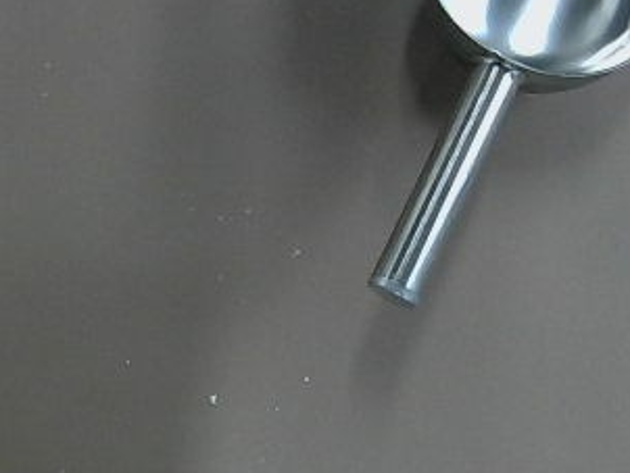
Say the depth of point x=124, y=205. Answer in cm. 38.4 centimeters
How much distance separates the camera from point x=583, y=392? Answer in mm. 384 millimeters
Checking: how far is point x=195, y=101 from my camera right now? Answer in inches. 15.3 inches
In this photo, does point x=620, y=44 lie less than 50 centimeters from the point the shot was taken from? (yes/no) yes
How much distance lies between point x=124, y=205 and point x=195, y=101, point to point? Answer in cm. 5.1 centimeters
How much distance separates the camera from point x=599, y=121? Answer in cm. 39.1 centimeters
